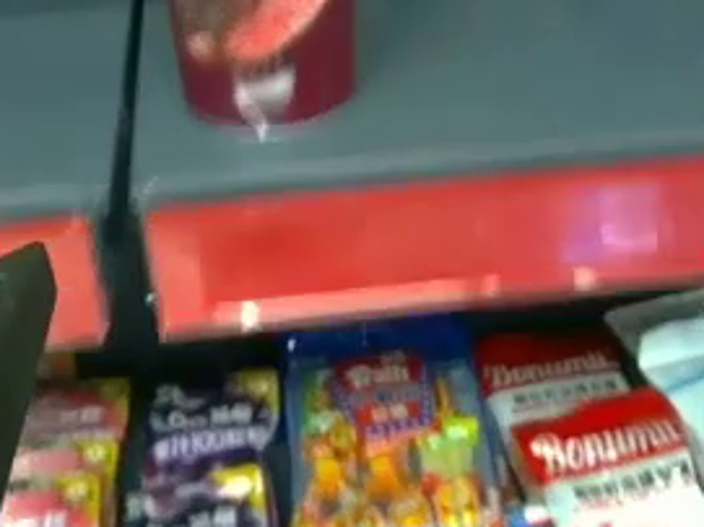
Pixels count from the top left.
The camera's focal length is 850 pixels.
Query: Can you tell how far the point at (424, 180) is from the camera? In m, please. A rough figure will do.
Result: 0.28 m
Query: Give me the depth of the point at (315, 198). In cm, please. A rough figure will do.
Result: 28 cm
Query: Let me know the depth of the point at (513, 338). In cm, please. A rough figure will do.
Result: 76 cm
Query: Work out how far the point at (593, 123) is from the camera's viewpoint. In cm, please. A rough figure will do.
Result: 30 cm
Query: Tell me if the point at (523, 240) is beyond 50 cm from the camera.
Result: Nope
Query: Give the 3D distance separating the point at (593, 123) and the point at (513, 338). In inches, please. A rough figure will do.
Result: 19 in
